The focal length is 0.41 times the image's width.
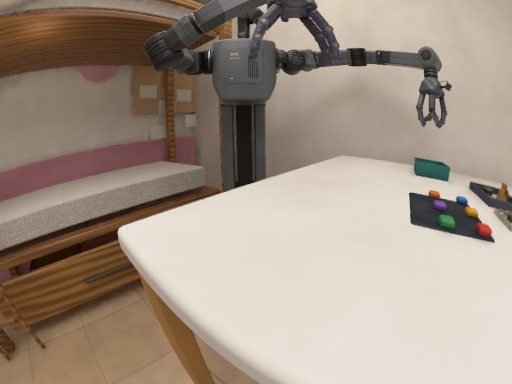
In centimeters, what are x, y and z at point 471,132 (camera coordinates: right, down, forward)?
(118.6, -32.7, 67.4)

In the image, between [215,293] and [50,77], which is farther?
[50,77]

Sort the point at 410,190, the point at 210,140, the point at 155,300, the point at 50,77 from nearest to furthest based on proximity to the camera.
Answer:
the point at 155,300 → the point at 410,190 → the point at 50,77 → the point at 210,140

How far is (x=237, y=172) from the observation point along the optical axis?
112.1 centimetres

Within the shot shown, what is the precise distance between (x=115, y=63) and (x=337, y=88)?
1709mm

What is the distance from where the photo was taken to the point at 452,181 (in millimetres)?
548

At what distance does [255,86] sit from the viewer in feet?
2.696

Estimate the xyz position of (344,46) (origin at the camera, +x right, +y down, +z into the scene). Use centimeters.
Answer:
(56.1, -92.3, 101.9)

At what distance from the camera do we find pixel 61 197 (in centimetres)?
75.5

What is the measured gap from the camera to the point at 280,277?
0.615 ft

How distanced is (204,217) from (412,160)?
3.918 feet

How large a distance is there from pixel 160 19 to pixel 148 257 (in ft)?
4.148

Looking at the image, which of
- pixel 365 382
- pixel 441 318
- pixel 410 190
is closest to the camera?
pixel 365 382

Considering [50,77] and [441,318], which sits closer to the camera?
[441,318]

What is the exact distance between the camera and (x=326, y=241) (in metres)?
0.248

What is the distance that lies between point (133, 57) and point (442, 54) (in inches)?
82.47

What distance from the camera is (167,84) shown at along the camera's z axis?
1.661 metres

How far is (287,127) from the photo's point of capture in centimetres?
145.0

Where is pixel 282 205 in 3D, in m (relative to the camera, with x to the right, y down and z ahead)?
(0.048, 0.024, 0.374)

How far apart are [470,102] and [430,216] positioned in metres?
1.073

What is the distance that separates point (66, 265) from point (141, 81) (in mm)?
1611

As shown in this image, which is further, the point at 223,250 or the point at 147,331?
the point at 147,331

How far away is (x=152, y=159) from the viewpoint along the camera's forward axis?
1800 mm
